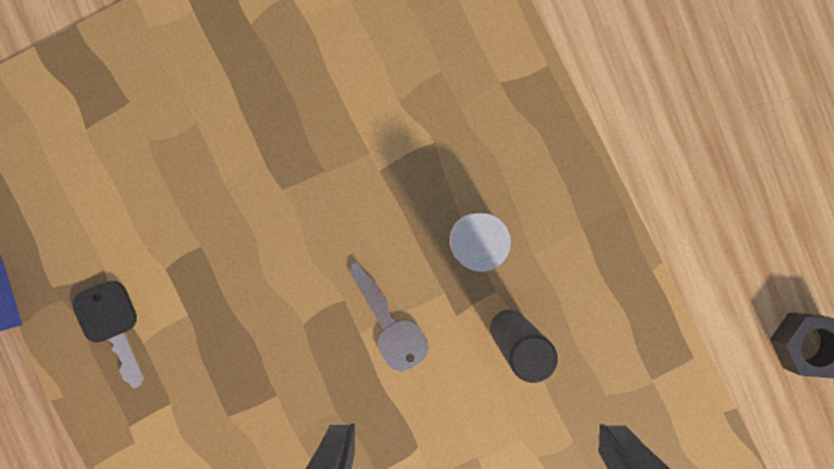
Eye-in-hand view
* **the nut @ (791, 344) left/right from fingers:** 15 cm to the right
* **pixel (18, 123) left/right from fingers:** 19 cm to the left
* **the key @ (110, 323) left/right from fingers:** 15 cm to the left
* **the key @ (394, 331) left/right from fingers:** 2 cm to the left
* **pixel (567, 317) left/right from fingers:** 5 cm to the right
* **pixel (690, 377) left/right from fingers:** 11 cm to the right
